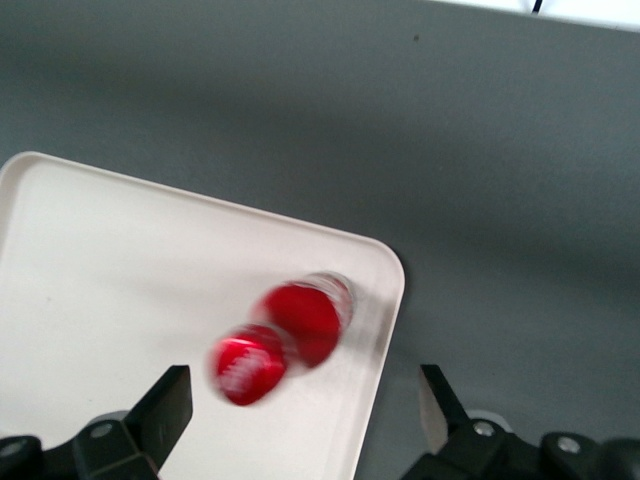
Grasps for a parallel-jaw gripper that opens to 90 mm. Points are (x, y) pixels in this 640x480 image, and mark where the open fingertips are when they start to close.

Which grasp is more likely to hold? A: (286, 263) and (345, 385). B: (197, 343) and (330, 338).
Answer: B

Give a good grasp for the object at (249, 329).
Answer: [[242, 296], [319, 371]]

